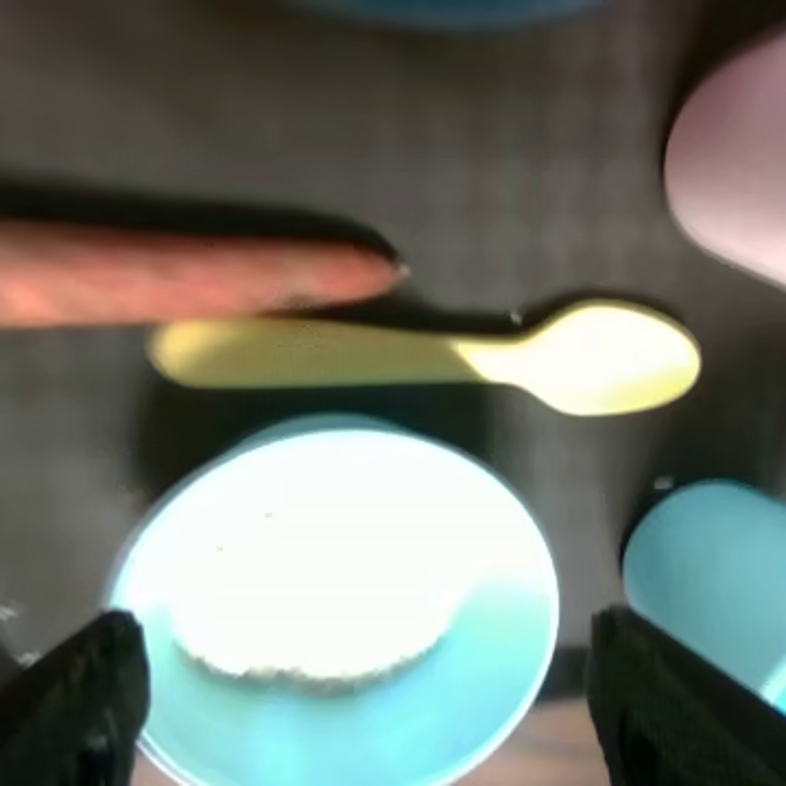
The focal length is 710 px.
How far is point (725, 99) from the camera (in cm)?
17.5
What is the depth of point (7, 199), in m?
0.19
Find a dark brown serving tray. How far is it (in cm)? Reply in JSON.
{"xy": [239, 116], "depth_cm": 18.9}
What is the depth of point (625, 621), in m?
0.09
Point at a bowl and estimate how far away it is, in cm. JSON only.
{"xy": [409, 728], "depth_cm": 21.8}
